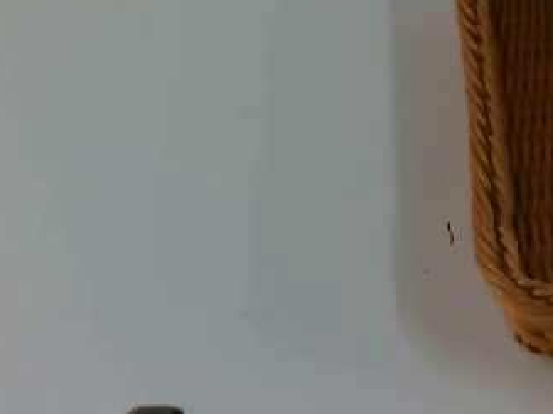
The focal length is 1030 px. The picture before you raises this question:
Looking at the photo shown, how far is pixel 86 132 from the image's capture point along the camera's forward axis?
0.555 m

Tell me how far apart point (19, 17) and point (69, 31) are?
3.5 cm

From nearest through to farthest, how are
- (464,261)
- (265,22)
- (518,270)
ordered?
1. (518,270)
2. (464,261)
3. (265,22)

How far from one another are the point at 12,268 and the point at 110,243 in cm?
4.9

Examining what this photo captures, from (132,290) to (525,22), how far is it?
0.274 meters

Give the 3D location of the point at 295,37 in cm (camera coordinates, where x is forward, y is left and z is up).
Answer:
(60.5, -1.1, 9.9)

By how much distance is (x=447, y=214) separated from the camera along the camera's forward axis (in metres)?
0.521

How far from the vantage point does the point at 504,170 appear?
45.4 centimetres

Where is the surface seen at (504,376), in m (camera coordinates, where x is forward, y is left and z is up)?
(0.462, -0.099, -0.074)

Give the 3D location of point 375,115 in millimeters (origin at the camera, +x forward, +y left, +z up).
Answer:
(564, -53, 50)

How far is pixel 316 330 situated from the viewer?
475mm

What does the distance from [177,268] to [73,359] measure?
0.068 meters

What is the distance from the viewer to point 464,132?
1.826 ft

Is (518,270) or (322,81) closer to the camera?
(518,270)

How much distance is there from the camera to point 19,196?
0.524m

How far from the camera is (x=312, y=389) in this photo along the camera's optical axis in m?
0.456

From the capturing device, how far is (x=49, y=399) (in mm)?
450

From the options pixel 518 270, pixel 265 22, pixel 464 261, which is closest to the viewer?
pixel 518 270

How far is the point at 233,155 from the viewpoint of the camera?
1.785 ft

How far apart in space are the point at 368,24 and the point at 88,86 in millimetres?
169

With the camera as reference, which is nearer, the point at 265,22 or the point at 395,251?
the point at 395,251

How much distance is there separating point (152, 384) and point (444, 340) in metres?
0.132

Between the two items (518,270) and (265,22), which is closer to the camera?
(518,270)
